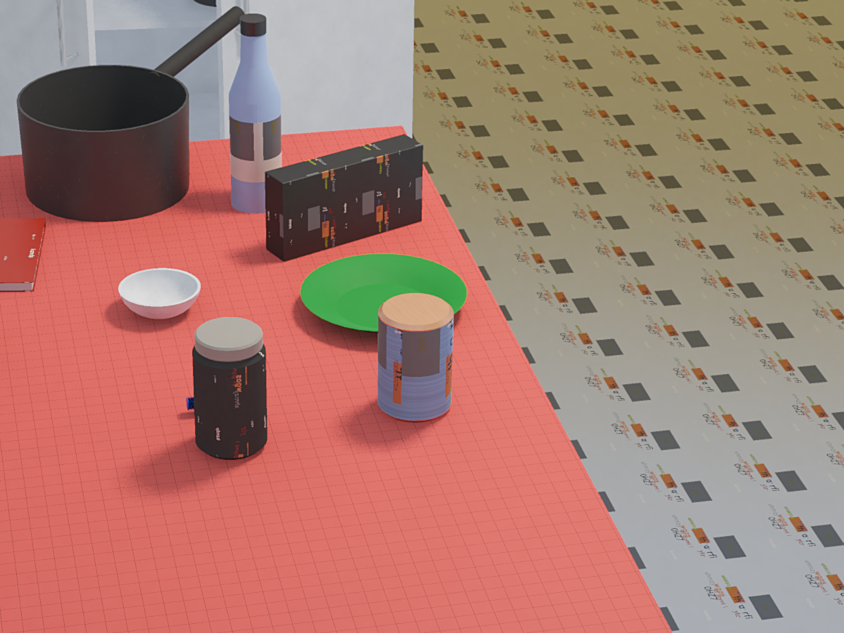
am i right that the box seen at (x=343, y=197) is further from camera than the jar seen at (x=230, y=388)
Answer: Yep
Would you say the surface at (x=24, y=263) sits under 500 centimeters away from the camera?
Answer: Yep
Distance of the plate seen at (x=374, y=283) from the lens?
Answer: Roughly 254 centimeters
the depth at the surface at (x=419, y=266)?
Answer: Roughly 255 centimeters
